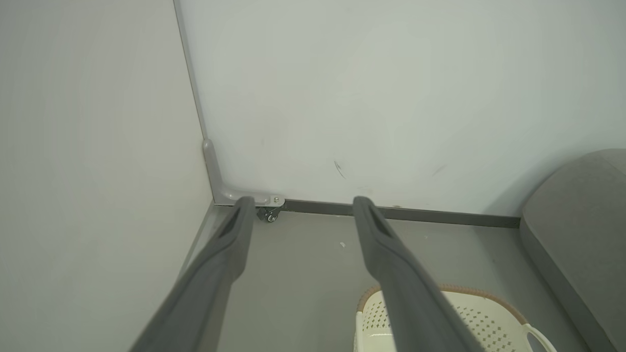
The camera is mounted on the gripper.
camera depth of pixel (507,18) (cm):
43.0
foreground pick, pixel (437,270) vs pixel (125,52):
pixel (125,52)
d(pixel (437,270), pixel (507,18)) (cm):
57.3
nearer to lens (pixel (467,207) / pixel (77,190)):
pixel (77,190)
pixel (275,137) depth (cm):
63.0
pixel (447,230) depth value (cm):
75.0
